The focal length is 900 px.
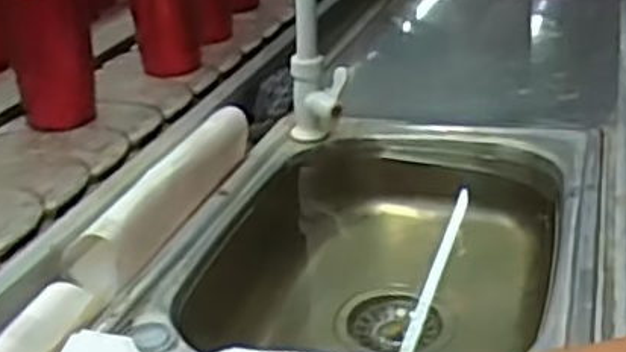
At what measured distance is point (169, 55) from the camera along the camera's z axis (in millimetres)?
1219

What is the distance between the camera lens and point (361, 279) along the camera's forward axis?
2.983 ft

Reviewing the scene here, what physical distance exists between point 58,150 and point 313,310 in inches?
12.54

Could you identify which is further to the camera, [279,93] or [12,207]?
[279,93]

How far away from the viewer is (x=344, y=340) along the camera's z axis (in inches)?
30.59

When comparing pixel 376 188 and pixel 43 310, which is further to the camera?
pixel 376 188

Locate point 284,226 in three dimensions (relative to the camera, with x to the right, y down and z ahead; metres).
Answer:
(-0.031, 0.054, 0.969)

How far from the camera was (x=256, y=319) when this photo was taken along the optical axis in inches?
37.15

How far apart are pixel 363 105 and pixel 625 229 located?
473 mm

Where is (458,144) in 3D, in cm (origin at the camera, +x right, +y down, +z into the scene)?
(15.7, -3.4, 96.7)

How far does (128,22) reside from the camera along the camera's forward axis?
123.7 centimetres

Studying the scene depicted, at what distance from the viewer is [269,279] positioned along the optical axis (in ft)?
3.118

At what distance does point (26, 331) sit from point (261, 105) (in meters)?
0.510

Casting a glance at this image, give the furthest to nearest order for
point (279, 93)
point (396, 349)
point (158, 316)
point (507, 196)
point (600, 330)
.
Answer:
point (279, 93), point (507, 196), point (396, 349), point (158, 316), point (600, 330)

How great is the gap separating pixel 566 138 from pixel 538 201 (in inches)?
3.00

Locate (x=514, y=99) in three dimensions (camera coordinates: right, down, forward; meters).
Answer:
(0.245, -0.093, 1.087)

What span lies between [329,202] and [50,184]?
0.991 ft

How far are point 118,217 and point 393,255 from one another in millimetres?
294

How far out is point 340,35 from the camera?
1.899 m

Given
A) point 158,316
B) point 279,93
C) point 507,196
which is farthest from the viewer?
point 279,93

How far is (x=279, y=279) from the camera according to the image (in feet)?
3.148

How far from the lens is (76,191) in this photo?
2.784 feet

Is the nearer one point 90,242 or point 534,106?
point 90,242
